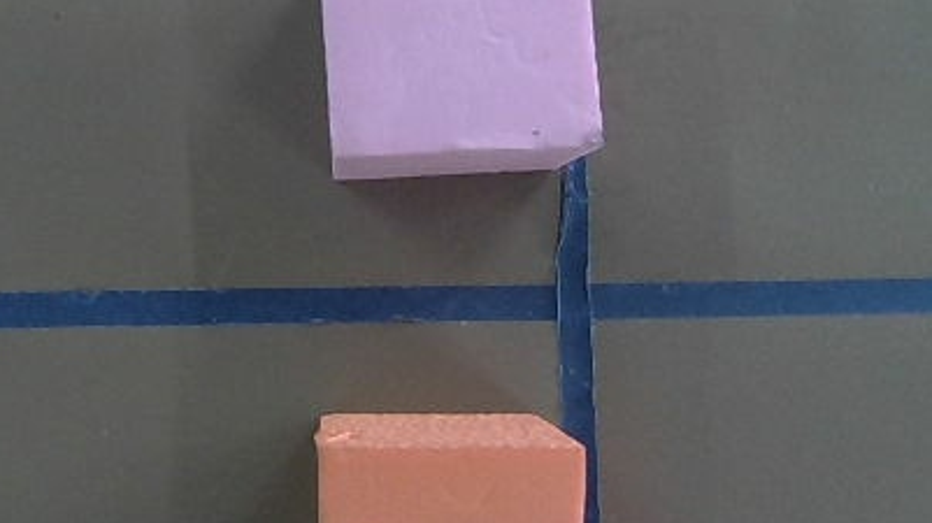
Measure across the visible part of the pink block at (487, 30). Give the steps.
True span ~ 6.1 cm
Edge pixels: (327, 41), (591, 23)
Span in the image = sqrt((591 - 327)**2 + (41 - 23)**2) = 265 px
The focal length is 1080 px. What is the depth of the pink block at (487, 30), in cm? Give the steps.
Distance from the camera = focal length * true span / span in the image = 1080 * 6.1 / 265 = 24.9 cm
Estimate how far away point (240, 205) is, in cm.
29.9
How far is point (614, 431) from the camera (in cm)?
29.7
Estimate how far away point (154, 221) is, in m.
0.297
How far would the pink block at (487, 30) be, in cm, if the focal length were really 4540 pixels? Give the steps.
Distance from the camera = focal length * true span / span in the image = 4540 * 6.1 / 265 = 104.5 cm
